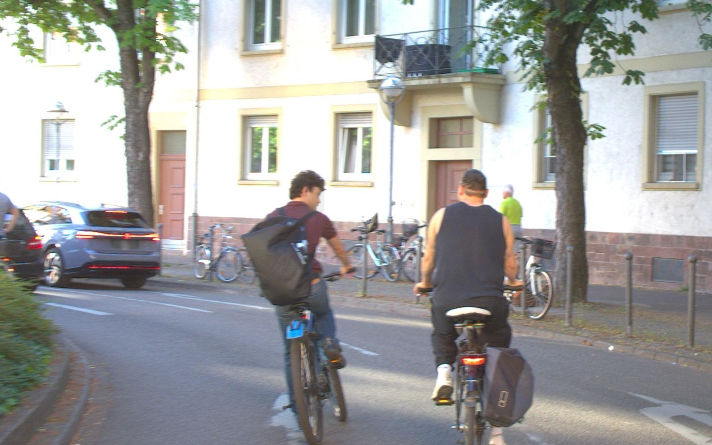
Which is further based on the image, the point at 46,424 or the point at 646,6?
the point at 646,6

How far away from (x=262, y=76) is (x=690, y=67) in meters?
12.5

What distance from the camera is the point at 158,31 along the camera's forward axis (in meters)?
31.2

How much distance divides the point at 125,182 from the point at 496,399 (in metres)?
30.4

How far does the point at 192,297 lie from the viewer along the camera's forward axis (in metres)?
23.5

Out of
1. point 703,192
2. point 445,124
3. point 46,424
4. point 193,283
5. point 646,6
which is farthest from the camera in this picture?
point 445,124

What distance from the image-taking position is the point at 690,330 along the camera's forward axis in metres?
18.2

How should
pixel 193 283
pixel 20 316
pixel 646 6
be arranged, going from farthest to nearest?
pixel 193 283, pixel 646 6, pixel 20 316

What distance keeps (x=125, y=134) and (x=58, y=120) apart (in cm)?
243

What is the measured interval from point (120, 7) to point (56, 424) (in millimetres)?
23493

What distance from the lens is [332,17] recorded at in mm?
32996

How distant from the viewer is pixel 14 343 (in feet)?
33.4

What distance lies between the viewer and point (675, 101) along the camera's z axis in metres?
25.4

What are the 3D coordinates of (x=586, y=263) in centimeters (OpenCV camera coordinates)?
(345, 61, 2182)

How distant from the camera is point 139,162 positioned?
31.8 meters

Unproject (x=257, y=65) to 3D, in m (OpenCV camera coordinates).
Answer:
(-2.33, -3.71, 34.65)

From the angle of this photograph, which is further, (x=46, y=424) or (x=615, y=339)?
(x=615, y=339)

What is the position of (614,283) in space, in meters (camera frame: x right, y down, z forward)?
(4.63, 1.09, 26.16)

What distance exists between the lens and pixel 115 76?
105 feet

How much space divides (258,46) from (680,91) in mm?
12650

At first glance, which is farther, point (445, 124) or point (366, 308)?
point (445, 124)

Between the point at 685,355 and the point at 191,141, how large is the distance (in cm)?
2415

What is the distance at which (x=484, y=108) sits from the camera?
93.6 feet
